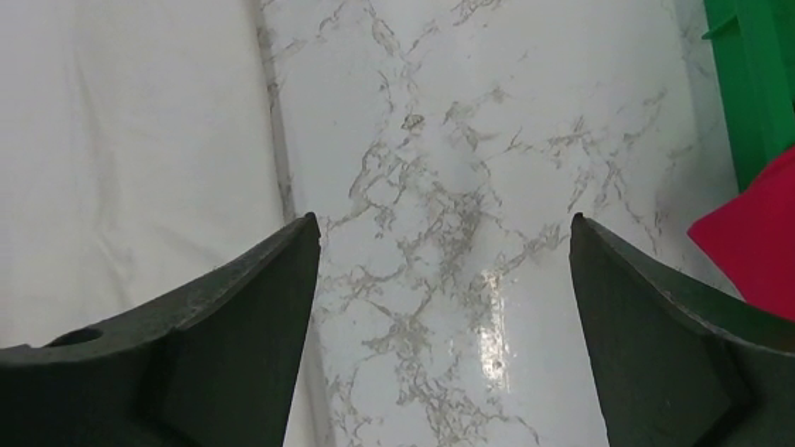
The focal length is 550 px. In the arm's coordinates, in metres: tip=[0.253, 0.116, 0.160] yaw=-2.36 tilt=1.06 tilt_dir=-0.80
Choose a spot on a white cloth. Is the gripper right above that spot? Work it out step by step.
White cloth: pixel (139, 180)
Going straight down, the gripper lands at: (436, 247)
Gap right in the picture ~ -0.156 m
Gap up in the picture ~ 0.034 m
Picture right, in the arm's axes = (cos(yaw), sin(yaw)) = (cos(-2.36), sin(-2.36)) = (-0.710, -0.704)
Picture up, in the arm's axes = (-sin(yaw), cos(yaw)) = (0.704, -0.710)
Move = gap right * picture right + gap up * picture up = -0.156 * (-0.710, -0.704) + 0.034 * (0.704, -0.710) = (0.135, 0.086) m
Target = tip + move = (0.253, 0.116) + (0.135, 0.086) = (0.388, 0.202) m
Distance to move = sqrt(0.135**2 + 0.086**2) = 0.160 m
Lined up (within 0.02 m)? 0.160 >= 0.02, so no
